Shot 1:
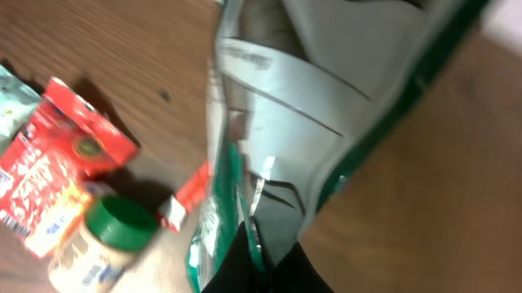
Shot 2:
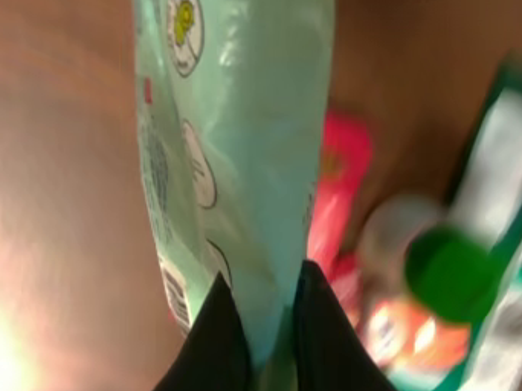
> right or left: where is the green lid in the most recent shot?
right
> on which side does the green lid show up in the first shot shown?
left
